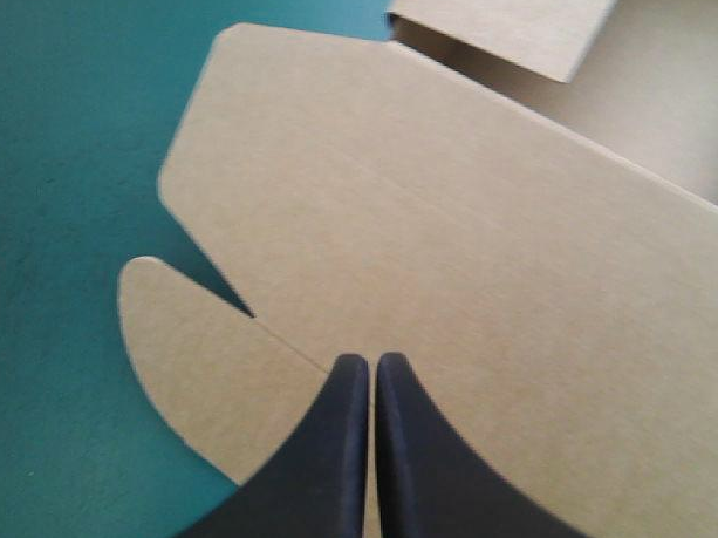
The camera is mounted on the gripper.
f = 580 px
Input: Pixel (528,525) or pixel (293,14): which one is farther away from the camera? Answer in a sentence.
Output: Depth comparison of pixel (528,525) and pixel (293,14): the farther is pixel (293,14).
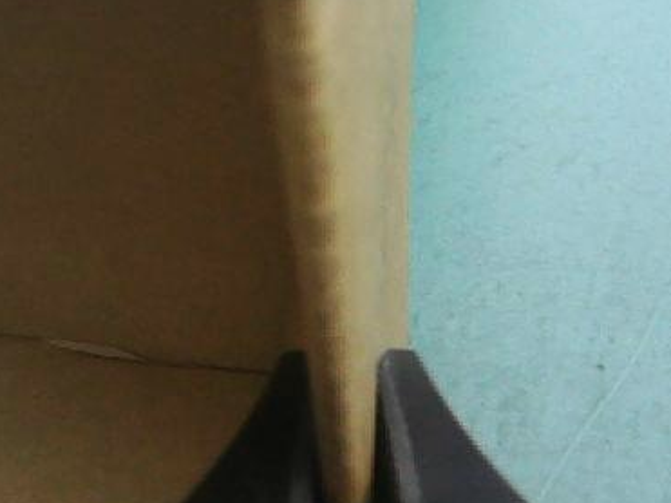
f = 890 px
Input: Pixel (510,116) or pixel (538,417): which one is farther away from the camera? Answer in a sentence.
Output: Depth comparison of pixel (510,116) and pixel (538,417): the farther is pixel (510,116).
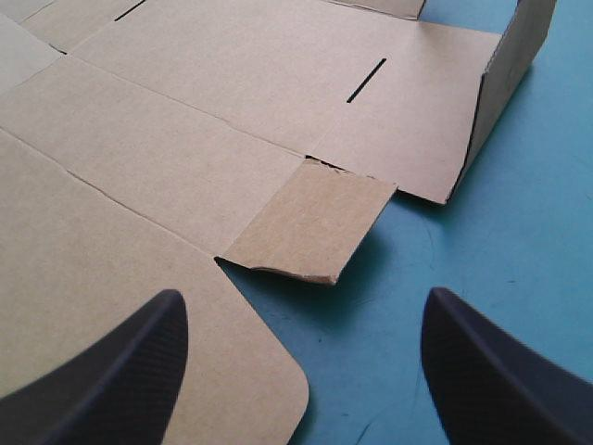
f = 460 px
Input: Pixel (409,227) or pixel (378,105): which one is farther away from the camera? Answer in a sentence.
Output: Depth comparison of pixel (409,227) and pixel (378,105): the farther is pixel (378,105).
